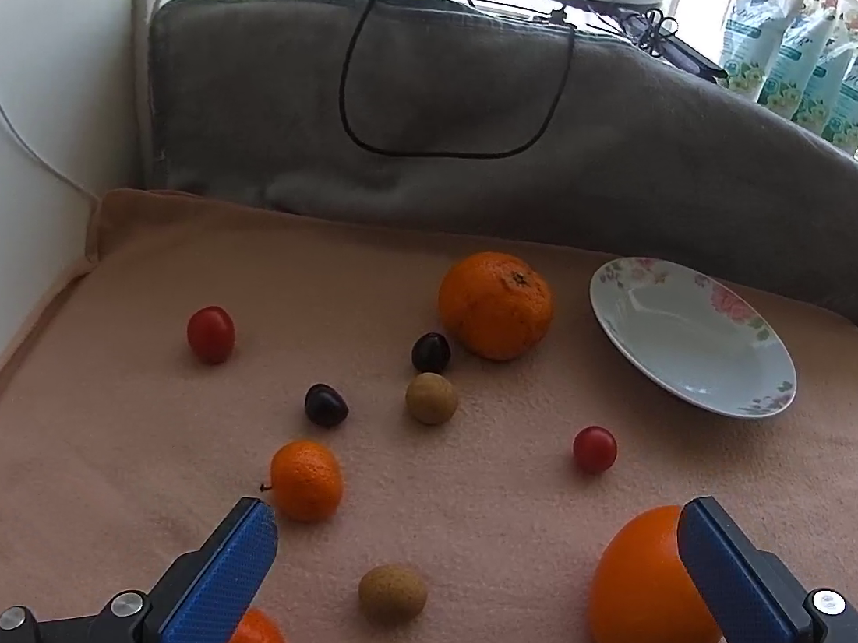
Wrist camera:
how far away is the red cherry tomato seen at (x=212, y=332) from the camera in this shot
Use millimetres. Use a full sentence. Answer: The distance from the camera to the red cherry tomato seen at (x=212, y=332) is 246 millimeters.
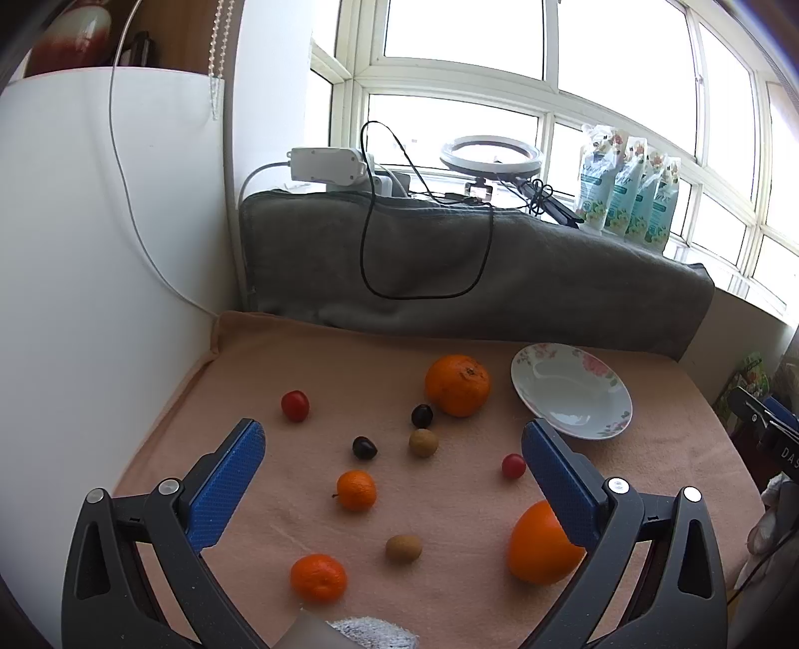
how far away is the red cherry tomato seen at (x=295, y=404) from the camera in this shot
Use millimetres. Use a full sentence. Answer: The distance from the camera to the red cherry tomato seen at (x=295, y=404) is 300 millimeters.
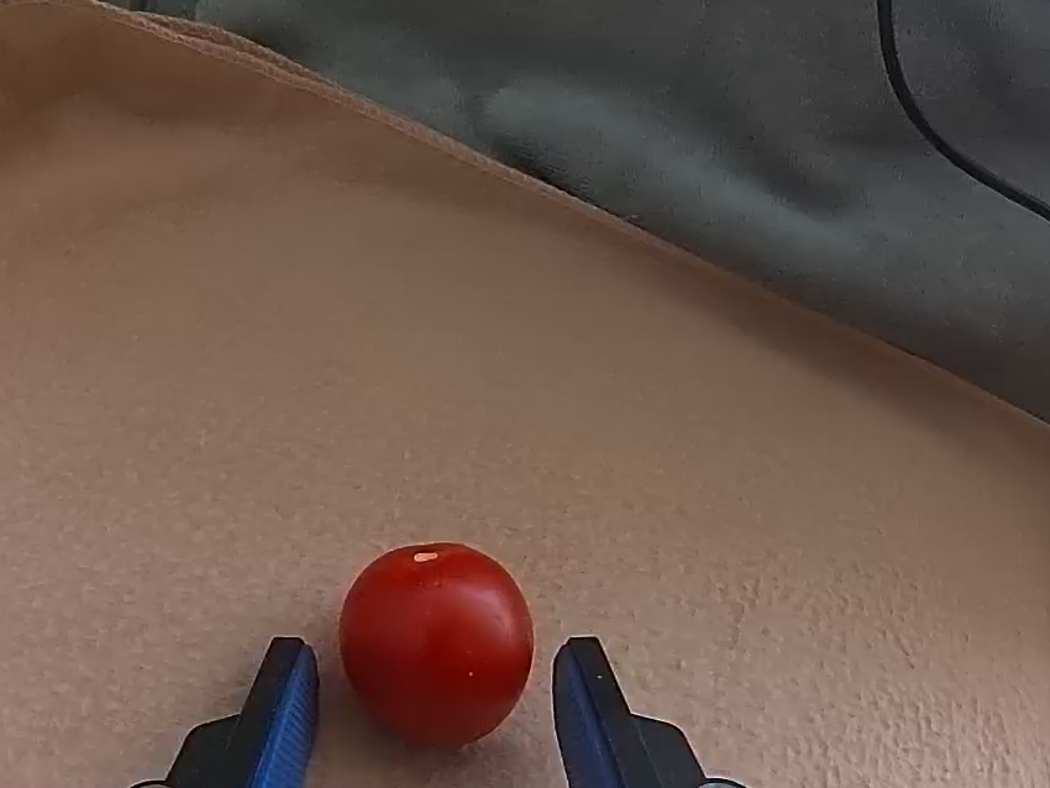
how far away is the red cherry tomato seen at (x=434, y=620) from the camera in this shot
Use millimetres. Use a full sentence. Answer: The distance from the camera to the red cherry tomato seen at (x=434, y=620) is 107 millimeters.
